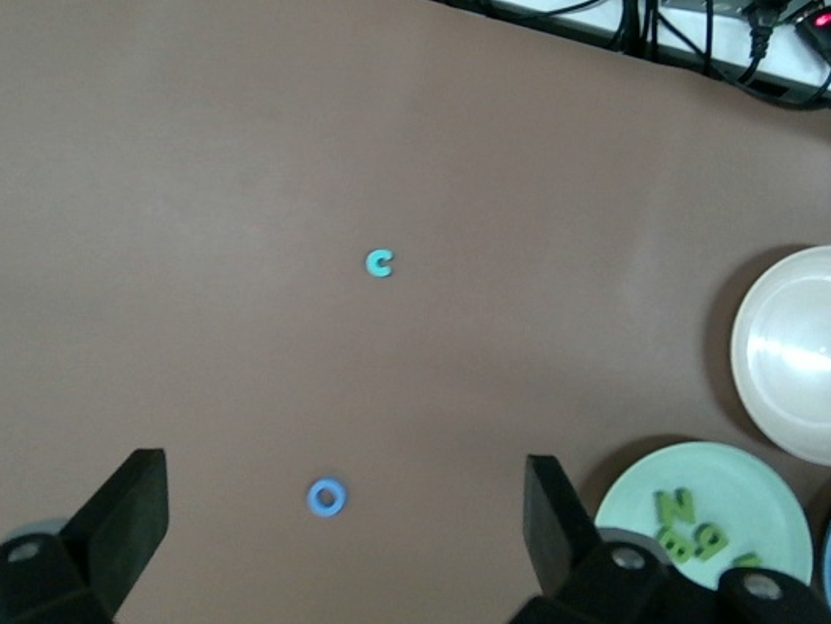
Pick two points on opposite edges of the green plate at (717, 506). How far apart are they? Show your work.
Physical size ≈ 18.0 cm
Edge pixels: (633, 467), (812, 569)
Size in pixels = √((812 − 633)² + (569 − 467)²) = 206 px
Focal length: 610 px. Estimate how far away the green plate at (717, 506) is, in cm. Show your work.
Depth = focal length × physical size / size in pixels = 610 × 18.0 / 206 = 53.3 cm
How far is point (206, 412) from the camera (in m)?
0.562
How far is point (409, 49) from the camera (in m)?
0.586
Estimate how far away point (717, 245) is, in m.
0.579
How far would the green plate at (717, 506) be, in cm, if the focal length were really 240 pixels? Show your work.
Depth = focal length × physical size / size in pixels = 240 × 18.0 / 206 = 21.0 cm
